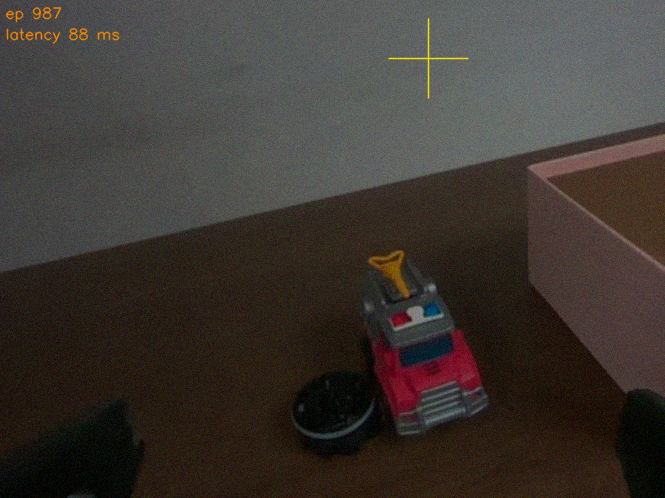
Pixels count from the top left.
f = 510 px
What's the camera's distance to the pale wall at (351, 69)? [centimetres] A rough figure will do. 57 cm
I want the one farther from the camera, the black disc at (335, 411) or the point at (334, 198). the point at (334, 198)
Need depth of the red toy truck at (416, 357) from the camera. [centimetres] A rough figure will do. 28 cm
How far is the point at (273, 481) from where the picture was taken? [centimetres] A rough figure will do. 30 cm
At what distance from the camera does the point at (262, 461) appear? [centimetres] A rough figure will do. 31 cm
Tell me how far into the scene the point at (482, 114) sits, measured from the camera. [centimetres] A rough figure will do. 61 cm
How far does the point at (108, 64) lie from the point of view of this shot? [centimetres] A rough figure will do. 55 cm
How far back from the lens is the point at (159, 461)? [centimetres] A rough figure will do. 33 cm
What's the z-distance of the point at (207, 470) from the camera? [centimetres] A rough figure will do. 31 cm
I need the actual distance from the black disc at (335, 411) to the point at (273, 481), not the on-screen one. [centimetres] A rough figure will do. 5 cm
